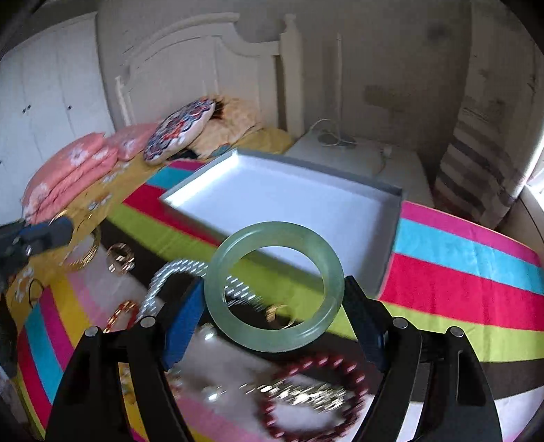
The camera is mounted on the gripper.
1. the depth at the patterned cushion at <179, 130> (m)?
0.674 m
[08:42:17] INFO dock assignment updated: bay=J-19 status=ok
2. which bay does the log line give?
bay J-19
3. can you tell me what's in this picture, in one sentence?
a black gripper has a pale green ring between its fingers, over a bed with a colourful striped cover, some scattered jewellery and a white tray.
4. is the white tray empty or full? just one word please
empty
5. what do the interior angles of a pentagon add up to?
540 degrees
